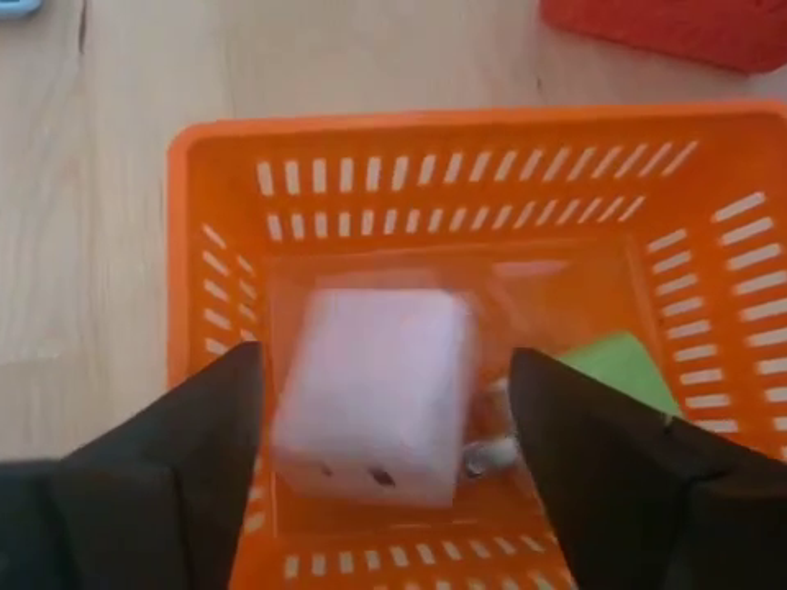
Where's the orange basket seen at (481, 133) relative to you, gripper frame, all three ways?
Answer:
right: 2.2 cm, then up: 4.7 cm, then forward: 3.9 cm
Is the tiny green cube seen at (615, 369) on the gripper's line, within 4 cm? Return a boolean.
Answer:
false
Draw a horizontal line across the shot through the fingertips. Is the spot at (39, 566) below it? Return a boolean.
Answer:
true
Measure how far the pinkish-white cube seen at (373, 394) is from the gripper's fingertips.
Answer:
1.4 cm
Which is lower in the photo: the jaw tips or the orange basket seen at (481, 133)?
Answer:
the jaw tips
